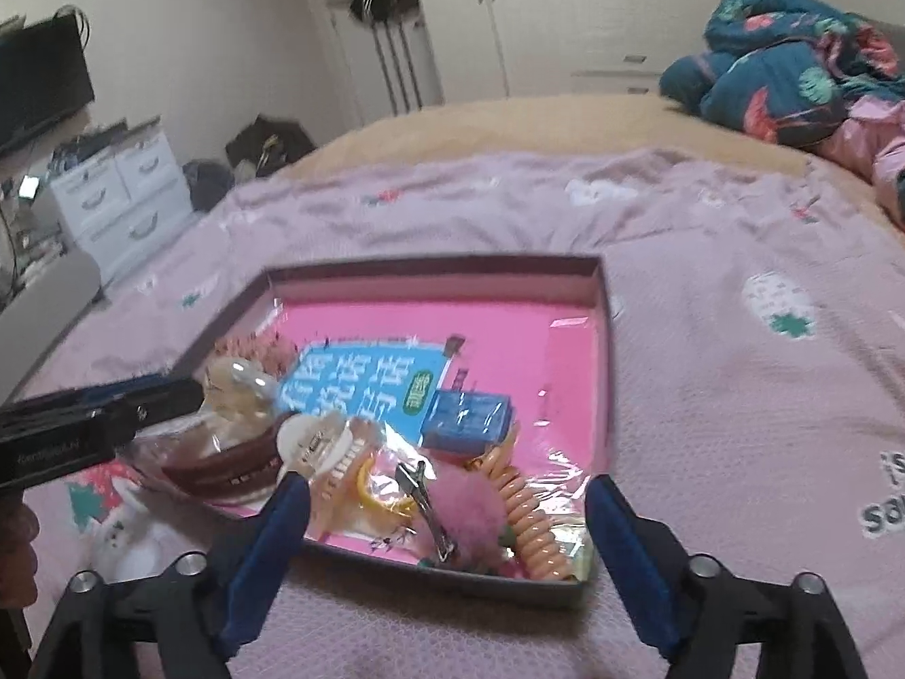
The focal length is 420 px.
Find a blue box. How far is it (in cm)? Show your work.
Position in the image: (469, 418)
Edges: (424, 420), (507, 433)
Apparent size = √((507 − 424)² + (433 − 420)²) = 84 px
True size ≈ 4.3 cm
Depth = focal length × true size ÷ apparent size = 420 × 4.3 ÷ 84 = 21.5 cm
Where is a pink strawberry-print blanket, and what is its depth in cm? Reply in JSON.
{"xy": [757, 401], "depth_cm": 18.7}
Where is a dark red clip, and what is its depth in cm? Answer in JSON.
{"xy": [227, 466], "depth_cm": 21.3}
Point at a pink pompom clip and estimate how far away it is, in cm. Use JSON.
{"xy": [465, 503], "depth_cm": 16.2}
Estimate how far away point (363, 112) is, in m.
2.858
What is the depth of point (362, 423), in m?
0.215
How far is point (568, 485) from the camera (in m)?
0.191
